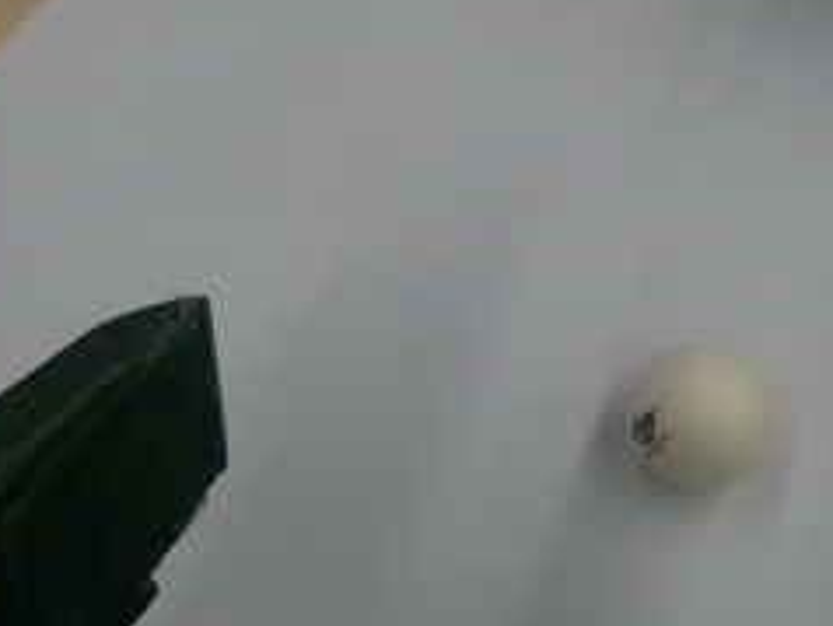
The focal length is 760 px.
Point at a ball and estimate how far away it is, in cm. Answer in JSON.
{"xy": [701, 417], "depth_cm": 19.8}
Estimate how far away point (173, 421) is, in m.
0.073
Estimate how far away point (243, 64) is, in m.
0.343
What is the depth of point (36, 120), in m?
0.336
